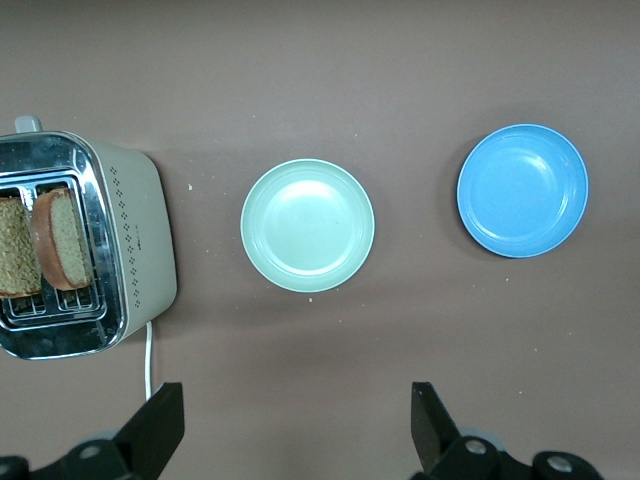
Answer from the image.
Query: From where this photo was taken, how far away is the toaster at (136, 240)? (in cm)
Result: Maybe 47 centimetres.
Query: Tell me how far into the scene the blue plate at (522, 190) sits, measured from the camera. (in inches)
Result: Looks like 23 inches.
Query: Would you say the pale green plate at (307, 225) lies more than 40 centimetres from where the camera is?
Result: yep
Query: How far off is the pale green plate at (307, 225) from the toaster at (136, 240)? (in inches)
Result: Around 9 inches, point to point.
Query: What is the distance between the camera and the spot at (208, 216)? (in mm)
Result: Approximately 593 millimetres.
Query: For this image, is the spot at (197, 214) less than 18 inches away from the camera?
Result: nope
